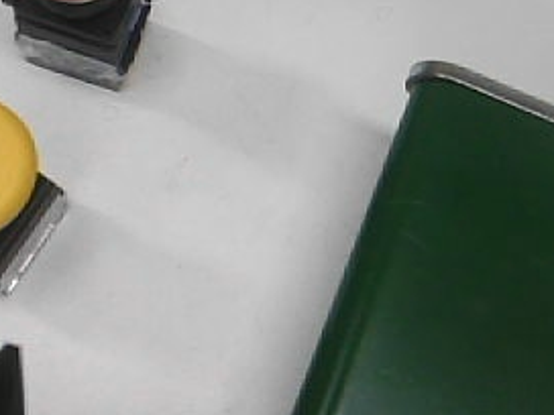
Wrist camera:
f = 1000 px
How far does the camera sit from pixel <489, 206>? 27.3 centimetres.
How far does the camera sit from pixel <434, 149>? 27.6 centimetres.
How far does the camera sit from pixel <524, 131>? 28.0 centimetres.
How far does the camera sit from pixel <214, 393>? 32.0 centimetres.
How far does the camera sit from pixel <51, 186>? 30.0 centimetres.
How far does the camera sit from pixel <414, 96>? 28.6 centimetres.
